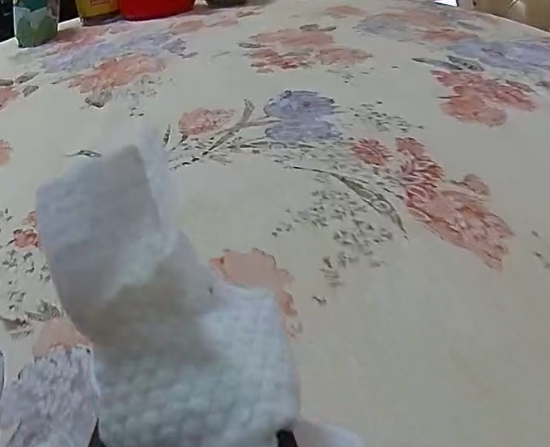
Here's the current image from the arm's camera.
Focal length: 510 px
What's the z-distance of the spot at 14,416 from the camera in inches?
7
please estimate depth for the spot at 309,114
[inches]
16
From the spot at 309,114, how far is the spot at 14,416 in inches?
12
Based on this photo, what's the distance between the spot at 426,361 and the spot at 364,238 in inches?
3
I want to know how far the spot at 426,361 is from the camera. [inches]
7
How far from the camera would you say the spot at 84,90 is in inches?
21
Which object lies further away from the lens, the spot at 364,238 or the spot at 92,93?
spot at 92,93
